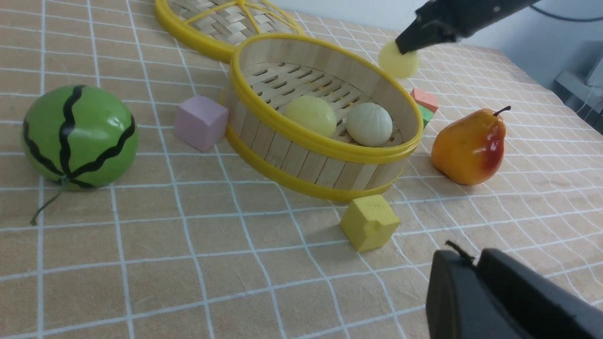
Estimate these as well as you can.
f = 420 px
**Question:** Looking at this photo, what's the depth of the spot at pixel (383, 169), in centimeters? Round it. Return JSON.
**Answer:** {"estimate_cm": 41}

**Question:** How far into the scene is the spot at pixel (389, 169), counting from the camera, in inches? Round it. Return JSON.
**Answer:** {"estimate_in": 17}

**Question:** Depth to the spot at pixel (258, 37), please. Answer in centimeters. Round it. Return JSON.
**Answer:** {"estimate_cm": 48}

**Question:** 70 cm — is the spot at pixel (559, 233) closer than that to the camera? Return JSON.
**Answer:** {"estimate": true}

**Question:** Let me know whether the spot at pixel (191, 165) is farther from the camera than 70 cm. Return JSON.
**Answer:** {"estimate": false}

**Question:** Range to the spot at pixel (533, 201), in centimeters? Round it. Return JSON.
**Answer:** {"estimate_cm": 56}

